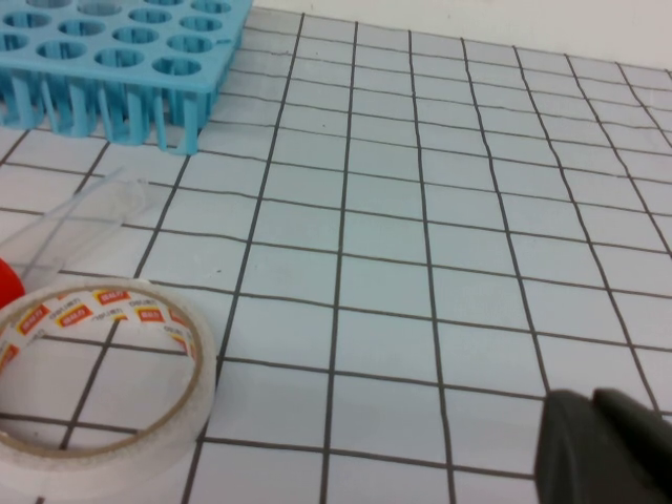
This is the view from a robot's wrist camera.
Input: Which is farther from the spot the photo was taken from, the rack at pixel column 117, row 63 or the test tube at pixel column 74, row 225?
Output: the rack
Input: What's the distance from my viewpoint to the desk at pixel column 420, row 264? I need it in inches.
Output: approximately 13.8 in
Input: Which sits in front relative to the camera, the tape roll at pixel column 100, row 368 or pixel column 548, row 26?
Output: the tape roll at pixel column 100, row 368
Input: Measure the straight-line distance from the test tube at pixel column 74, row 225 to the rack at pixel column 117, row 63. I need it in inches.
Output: approximately 4.6 in
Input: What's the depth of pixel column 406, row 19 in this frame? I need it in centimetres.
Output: approximately 59.9 cm
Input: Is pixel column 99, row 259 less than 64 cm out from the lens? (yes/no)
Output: yes
